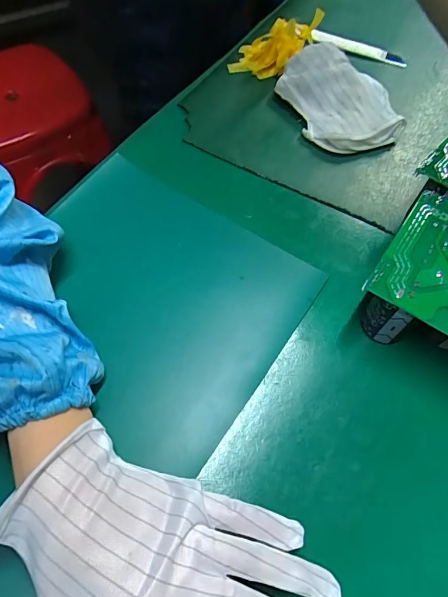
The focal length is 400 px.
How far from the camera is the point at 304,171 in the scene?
389 mm

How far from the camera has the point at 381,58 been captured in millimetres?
481

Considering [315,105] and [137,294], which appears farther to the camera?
[315,105]

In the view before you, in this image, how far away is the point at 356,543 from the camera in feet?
0.812

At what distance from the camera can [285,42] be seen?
0.432 metres

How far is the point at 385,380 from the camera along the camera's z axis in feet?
0.980

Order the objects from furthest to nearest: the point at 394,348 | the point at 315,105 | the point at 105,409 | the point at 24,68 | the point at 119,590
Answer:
1. the point at 24,68
2. the point at 315,105
3. the point at 394,348
4. the point at 105,409
5. the point at 119,590

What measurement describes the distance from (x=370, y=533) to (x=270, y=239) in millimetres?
227

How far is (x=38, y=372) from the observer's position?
222mm

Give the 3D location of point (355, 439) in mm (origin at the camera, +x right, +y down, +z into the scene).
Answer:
(91, 98, 275)

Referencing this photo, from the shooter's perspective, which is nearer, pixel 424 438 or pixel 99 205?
pixel 424 438

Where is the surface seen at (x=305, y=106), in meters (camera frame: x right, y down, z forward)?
(0.084, -0.198, 0.412)

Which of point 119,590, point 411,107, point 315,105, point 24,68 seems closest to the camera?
point 119,590

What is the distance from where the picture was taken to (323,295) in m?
0.327

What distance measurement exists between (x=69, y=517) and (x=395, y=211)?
0.350m

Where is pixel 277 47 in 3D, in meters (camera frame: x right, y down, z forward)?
(0.059, -0.275, 0.437)

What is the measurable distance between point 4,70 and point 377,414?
96.4 centimetres

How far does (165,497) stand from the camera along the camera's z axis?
23.2 cm

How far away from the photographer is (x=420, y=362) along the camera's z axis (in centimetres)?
30.5

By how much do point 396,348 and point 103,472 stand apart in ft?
0.742

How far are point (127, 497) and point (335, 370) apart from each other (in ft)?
0.547

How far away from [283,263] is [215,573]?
0.223 m

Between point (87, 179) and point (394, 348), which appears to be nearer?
point (394, 348)
